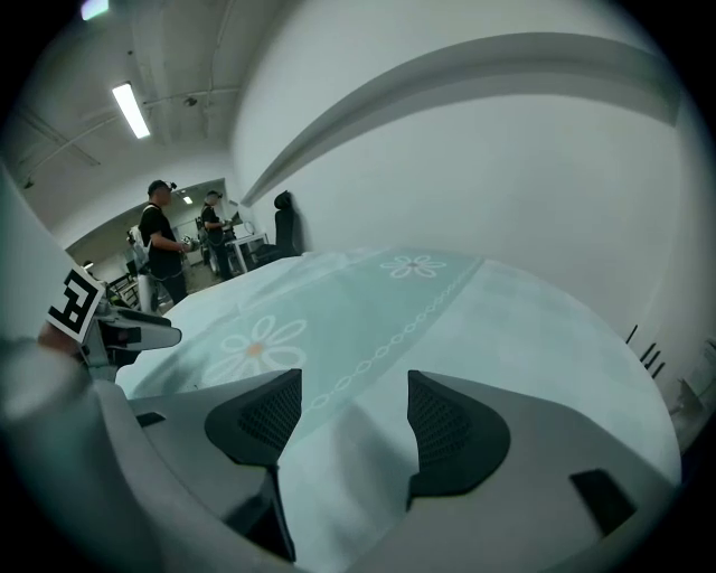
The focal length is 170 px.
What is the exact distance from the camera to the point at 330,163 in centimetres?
104.3

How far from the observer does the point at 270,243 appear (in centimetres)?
273.3

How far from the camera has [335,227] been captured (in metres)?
1.290

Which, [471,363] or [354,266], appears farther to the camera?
[354,266]

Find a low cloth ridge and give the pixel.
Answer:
[336, 460]

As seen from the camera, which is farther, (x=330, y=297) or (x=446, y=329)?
(x=330, y=297)

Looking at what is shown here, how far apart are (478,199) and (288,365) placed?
0.824 meters

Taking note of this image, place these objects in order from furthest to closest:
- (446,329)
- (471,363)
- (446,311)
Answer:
(446,311)
(446,329)
(471,363)

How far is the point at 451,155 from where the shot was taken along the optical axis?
0.547 metres

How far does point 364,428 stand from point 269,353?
149 millimetres

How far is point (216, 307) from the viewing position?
0.345m

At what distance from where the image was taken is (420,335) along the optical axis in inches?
7.52

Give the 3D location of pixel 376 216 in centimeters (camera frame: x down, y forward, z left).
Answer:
(-42.6, 96.9, -12.1)

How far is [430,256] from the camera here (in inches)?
16.98

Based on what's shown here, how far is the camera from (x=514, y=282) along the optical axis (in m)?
0.251

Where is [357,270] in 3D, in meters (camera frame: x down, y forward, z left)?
(-0.041, 0.408, -0.003)

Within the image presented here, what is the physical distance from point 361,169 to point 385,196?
0.240 metres

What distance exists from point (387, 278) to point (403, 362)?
207mm
